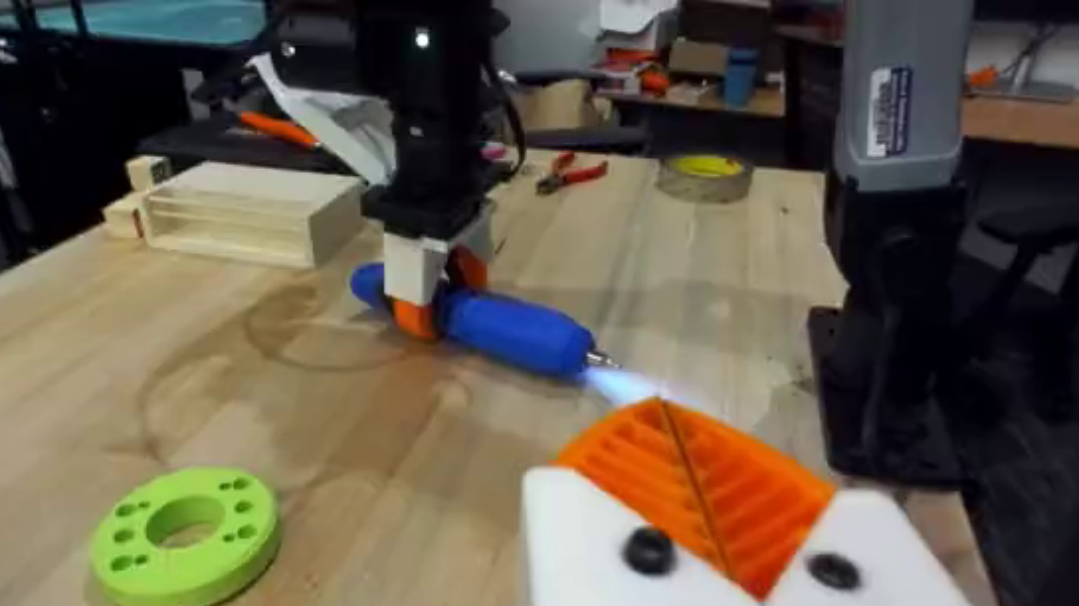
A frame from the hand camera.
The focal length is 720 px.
1. Tell me how long the wooden block located at (250, 214) is, end to end.
A: 4.3 cm
B: 9.5 cm
C: 20.6 cm
C
2. Depth reading at the wooden block located at (250, 214)?
A: 66.3 cm
B: 44.8 cm
A
